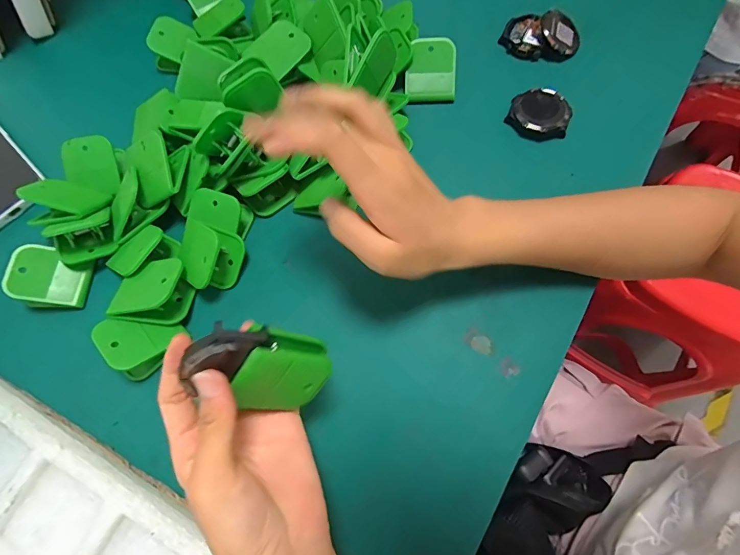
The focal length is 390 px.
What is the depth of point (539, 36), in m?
0.372
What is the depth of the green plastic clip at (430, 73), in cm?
37.0
